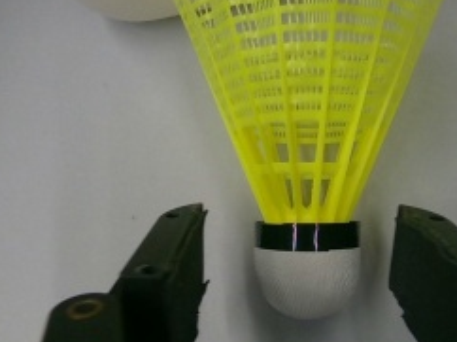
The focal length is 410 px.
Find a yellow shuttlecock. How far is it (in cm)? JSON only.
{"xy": [308, 119], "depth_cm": 8.9}
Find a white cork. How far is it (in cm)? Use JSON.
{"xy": [306, 282], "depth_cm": 9.3}
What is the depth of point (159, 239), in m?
0.079
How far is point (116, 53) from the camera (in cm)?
14.7
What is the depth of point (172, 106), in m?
0.138
